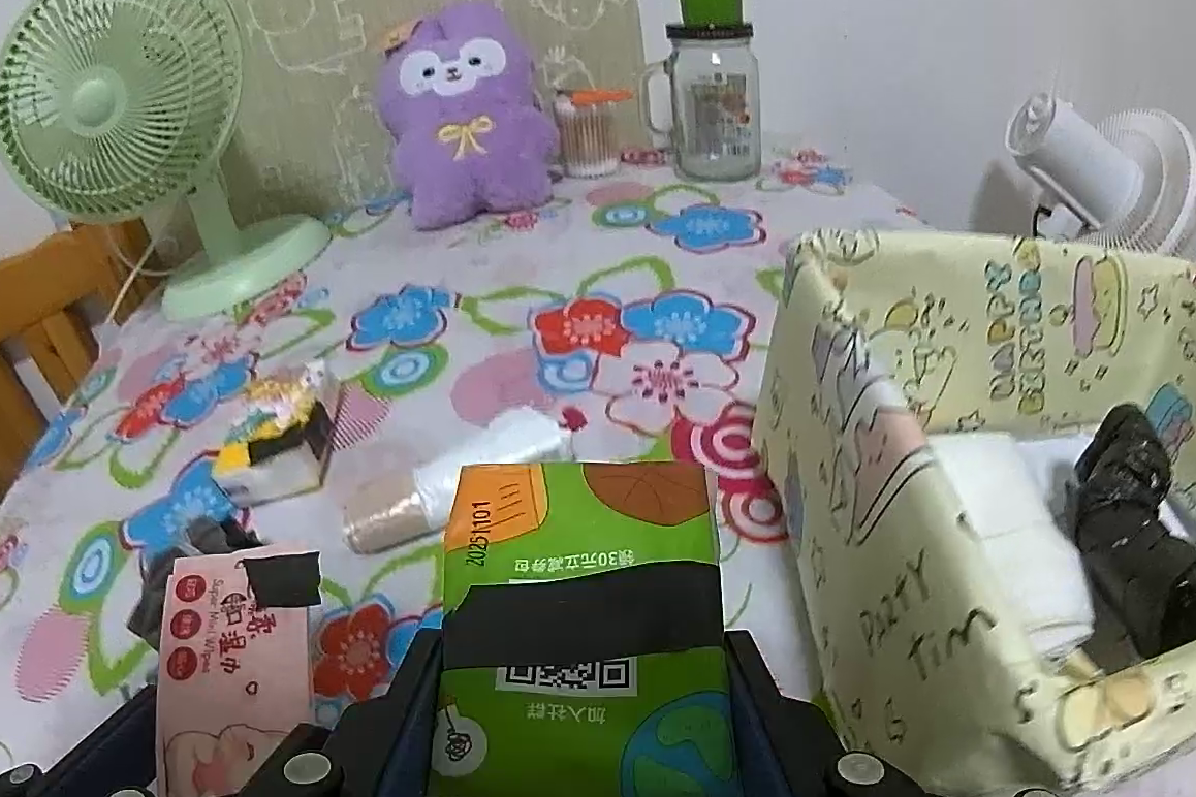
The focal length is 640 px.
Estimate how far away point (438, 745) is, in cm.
9.7
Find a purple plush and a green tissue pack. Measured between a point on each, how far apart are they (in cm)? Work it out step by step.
Purple plush: at (464, 120), depth: about 44.0 cm
Green tissue pack: at (585, 624), depth: about 10.9 cm
Gap in the image plane: about 32.8 cm
Depth gap = 44.0 - 10.9 = 33.1 cm
Straight-line distance = sqrt(gap in the image plane^2 + depth gap^2) = sqrt(32.8^2 + 33.1^2) = 46.6 cm
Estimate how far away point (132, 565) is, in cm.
25.2
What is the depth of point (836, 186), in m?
0.467
